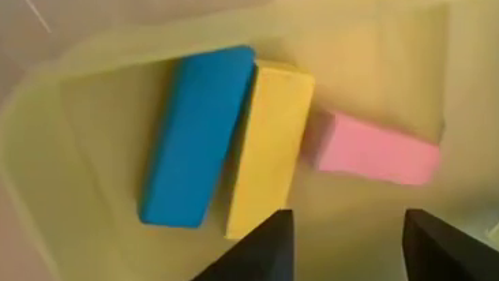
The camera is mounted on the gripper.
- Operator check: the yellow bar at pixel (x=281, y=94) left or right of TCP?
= left
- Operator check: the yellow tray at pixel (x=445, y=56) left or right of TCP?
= right
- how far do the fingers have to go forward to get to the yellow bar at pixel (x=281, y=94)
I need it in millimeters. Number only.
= 70
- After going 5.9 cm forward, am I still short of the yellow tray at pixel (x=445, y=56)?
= Yep.
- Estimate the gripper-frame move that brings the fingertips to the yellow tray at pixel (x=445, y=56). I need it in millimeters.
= 55 right / 25 up / 126 forward
